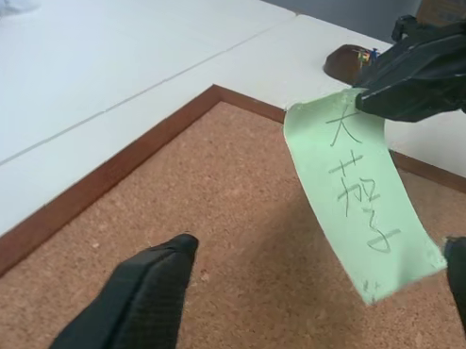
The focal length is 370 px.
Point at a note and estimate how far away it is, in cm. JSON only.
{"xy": [359, 191], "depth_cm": 13.4}
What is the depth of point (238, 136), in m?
0.274
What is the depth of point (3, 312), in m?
0.152
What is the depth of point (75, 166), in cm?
23.2
